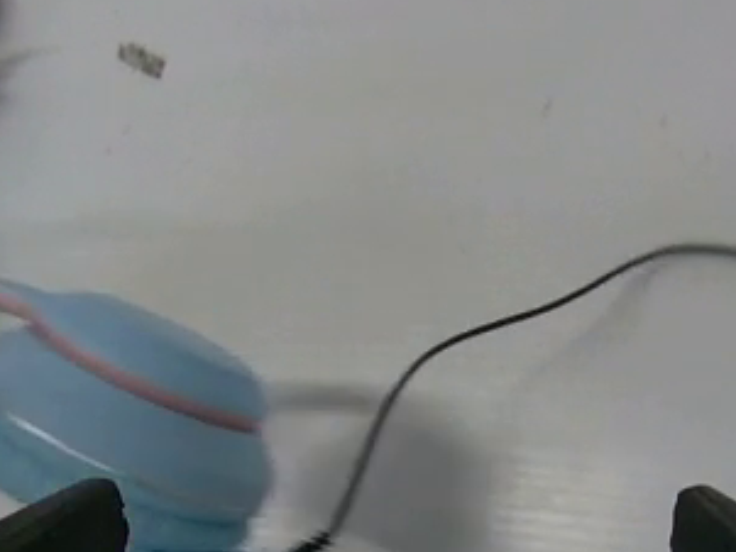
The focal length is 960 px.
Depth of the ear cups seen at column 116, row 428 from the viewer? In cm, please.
25.5 cm.

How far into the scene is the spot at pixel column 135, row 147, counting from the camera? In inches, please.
18.4 in.

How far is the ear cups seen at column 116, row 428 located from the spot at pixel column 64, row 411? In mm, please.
14 mm.

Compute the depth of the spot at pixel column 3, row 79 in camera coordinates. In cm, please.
51.5 cm.

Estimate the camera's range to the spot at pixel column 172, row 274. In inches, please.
17.2 in.

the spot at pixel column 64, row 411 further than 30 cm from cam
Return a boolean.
False

